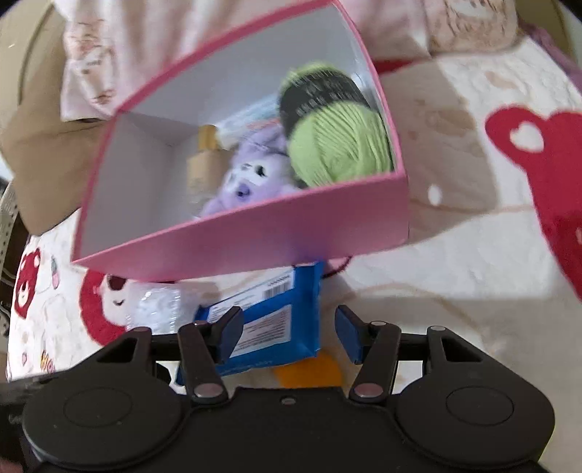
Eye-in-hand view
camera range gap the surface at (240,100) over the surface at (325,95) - 12.9 centimeters.
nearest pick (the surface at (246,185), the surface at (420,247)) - The surface at (420,247).
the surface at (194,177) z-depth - 26.9 centimeters.
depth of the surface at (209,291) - 25.8 centimeters.
